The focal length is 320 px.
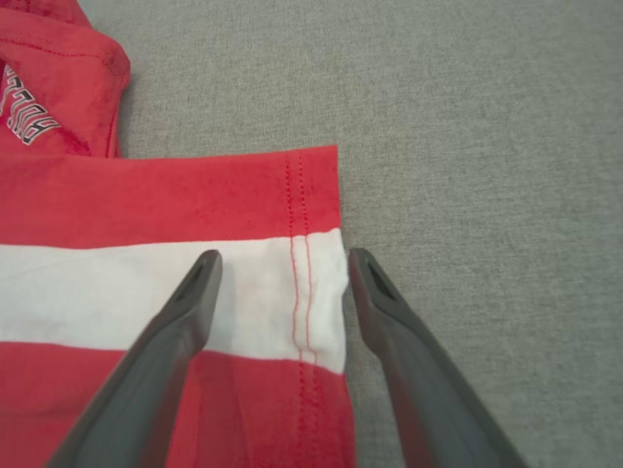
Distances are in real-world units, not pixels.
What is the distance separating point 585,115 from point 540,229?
0.06 m

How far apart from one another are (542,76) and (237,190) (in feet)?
0.48

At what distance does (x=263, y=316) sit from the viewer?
10.6cm

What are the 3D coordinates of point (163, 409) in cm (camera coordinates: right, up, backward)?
(-3.0, -3.5, -6.1)

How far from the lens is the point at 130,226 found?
0.398ft

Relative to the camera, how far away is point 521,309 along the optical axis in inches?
4.56

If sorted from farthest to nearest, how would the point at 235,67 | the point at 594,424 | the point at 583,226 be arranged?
the point at 235,67 > the point at 583,226 > the point at 594,424

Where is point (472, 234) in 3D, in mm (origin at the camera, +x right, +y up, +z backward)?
(59, 0, -125)

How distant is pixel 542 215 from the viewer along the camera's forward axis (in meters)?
0.13

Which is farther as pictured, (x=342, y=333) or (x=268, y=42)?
(x=268, y=42)

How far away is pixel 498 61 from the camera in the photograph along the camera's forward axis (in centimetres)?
15.8

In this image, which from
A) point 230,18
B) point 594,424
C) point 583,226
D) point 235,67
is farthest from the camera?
point 230,18

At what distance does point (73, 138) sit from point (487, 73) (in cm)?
20.0

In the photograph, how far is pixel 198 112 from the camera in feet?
0.52

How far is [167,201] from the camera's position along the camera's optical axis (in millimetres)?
125

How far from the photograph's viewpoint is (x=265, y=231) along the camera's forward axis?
119 mm

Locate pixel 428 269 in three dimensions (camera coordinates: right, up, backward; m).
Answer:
(0.042, -0.013, -0.122)

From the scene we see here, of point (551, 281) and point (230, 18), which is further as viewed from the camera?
point (230, 18)

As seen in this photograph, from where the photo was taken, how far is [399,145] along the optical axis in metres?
0.14

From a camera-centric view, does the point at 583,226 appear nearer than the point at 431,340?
No

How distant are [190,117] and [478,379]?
0.16 m

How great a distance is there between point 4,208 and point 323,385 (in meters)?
0.15

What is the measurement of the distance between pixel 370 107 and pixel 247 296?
10.3 centimetres
